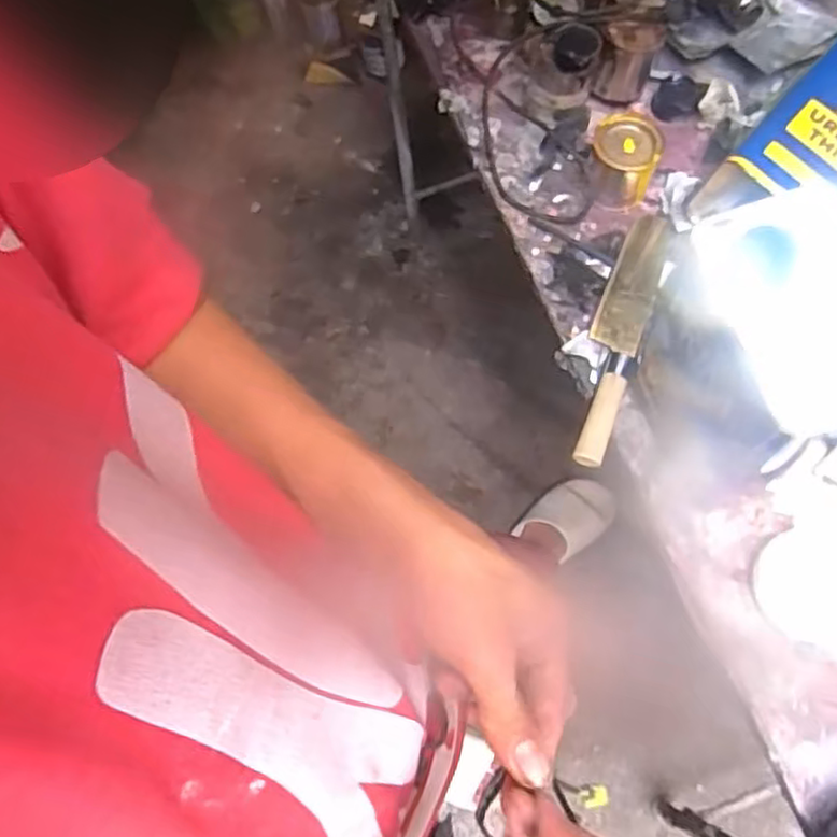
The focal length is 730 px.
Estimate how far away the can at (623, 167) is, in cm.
80.2
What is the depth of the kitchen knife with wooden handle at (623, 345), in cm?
76.2
